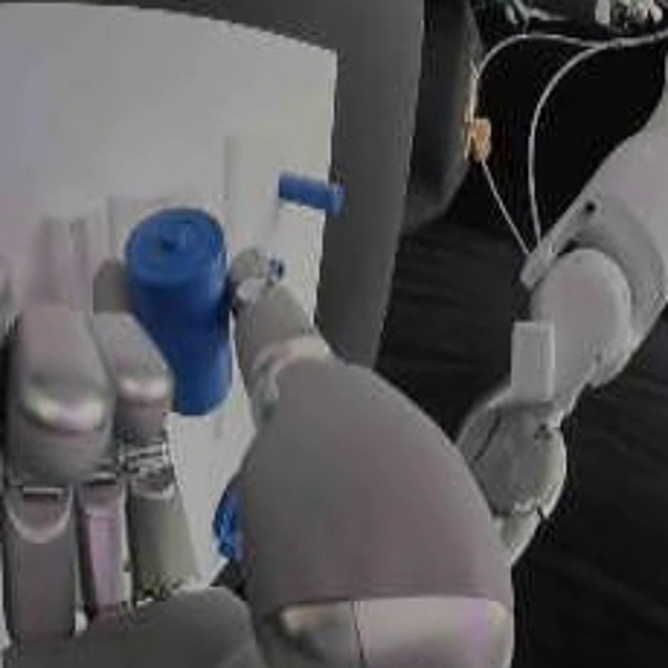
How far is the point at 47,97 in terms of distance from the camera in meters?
0.10

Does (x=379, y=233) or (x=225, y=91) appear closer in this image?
(x=225, y=91)

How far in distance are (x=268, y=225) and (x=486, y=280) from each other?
7.979 feet

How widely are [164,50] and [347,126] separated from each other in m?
0.25

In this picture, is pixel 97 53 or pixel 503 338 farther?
pixel 503 338

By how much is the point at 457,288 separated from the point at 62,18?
7.648ft

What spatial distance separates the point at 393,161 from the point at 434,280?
1.78 metres

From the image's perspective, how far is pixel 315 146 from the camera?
30.3cm

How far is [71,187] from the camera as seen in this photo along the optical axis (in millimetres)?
119

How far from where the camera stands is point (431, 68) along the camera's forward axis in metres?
1.28

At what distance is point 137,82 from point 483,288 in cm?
243.2

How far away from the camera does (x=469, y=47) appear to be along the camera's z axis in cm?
126.3

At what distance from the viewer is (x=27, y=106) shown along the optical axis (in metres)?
0.09

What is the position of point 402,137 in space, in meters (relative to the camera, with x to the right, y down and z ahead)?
(0.116, -0.240, 0.600)

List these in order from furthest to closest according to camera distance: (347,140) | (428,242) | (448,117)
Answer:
(428,242)
(448,117)
(347,140)

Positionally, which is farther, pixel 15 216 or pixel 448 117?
pixel 448 117

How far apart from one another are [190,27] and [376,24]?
0.997 feet

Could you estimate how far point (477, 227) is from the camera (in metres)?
3.23

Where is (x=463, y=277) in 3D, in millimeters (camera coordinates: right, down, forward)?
(803, -276, 2428)

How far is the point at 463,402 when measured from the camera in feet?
5.00

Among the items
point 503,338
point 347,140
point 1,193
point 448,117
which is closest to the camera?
point 1,193

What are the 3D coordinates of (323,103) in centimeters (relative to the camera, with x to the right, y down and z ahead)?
(-0.1, -14.8, 30.4)

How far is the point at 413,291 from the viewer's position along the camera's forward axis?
2.13 meters
